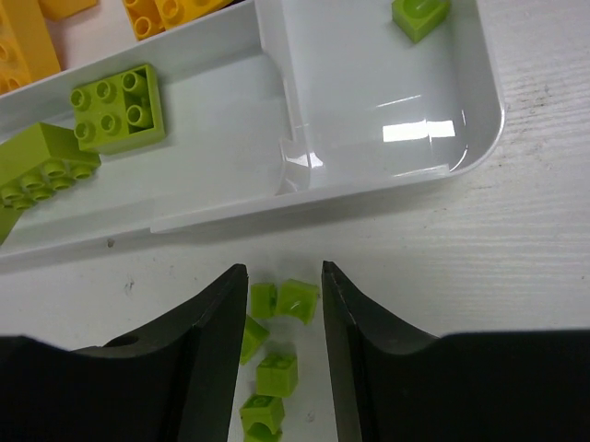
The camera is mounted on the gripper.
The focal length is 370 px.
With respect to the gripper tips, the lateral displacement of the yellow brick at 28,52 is 130 millimetres left.
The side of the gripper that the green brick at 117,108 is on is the left.
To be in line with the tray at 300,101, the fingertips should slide 7 millimetres right.
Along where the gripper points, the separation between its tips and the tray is 73 millimetres.
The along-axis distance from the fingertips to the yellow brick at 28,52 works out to 102 millimetres.
